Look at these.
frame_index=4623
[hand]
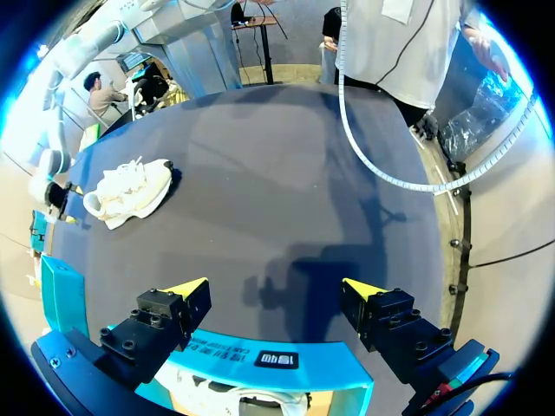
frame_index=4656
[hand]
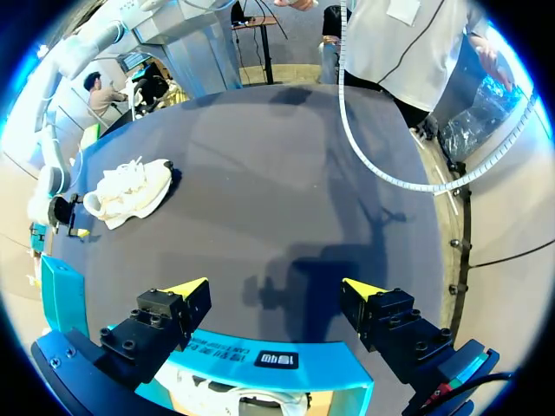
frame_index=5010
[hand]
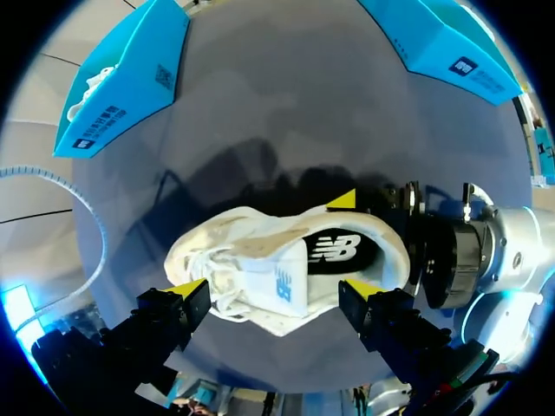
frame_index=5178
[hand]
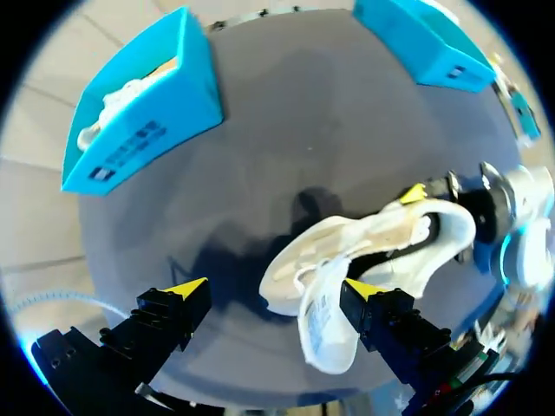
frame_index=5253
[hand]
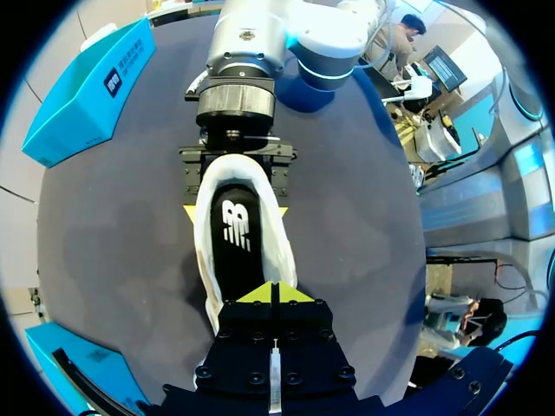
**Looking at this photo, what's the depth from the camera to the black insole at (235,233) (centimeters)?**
20.6

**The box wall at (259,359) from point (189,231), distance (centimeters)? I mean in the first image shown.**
26.5

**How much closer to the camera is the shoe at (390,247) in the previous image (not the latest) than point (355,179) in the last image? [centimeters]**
15.5

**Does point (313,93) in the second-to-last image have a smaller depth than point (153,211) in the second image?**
yes

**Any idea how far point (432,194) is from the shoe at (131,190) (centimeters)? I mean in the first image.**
67.0

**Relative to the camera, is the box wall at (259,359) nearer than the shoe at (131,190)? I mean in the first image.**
yes

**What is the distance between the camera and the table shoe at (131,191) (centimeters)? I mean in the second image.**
30.4

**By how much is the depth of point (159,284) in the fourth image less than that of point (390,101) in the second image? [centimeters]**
12.6

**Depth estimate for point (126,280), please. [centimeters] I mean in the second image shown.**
31.3

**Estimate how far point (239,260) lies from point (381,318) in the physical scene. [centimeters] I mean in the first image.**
27.2

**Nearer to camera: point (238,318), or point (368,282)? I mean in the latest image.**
point (238,318)

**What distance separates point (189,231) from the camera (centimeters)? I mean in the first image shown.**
33.7

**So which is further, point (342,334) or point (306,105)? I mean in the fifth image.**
point (306,105)

